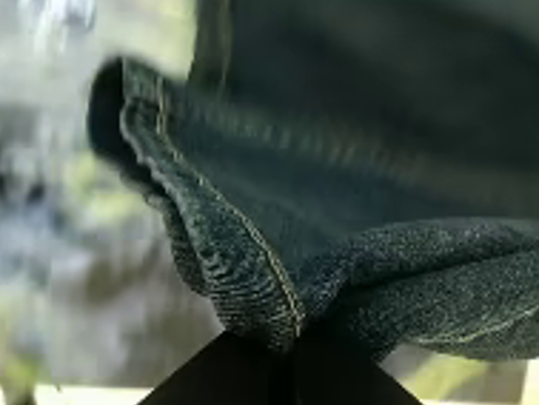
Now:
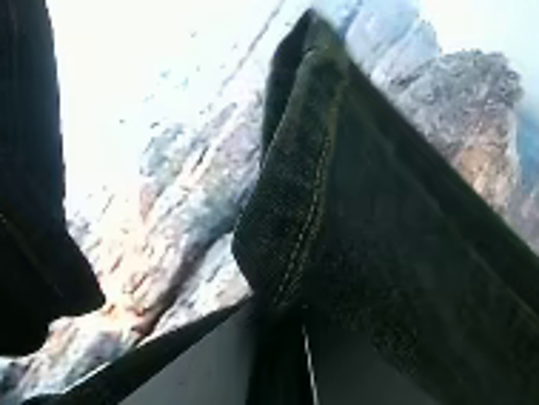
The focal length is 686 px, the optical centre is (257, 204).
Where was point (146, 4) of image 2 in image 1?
out of view
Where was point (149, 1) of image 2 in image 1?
out of view
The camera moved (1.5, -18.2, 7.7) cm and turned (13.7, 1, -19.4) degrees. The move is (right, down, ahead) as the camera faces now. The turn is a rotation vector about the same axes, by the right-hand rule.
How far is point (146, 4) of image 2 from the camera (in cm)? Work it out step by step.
Same point in image 1: out of view, so can't triangulate
Depth ≈ 28.8 cm
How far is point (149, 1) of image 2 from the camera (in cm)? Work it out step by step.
Same point in image 1: out of view, so can't triangulate
Depth ≈ 28.8 cm
